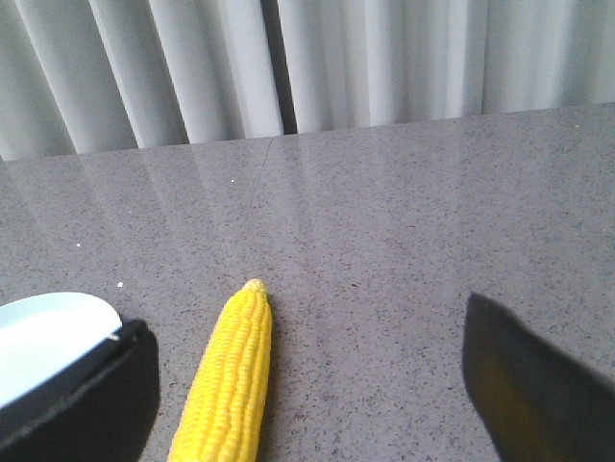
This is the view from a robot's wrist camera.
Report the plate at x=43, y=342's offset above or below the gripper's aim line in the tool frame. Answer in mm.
175mm down
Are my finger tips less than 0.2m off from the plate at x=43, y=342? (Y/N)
N
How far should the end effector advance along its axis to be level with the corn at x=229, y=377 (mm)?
about 149mm
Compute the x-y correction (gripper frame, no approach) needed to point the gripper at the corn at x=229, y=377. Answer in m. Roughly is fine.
0.05m left, 0.13m down
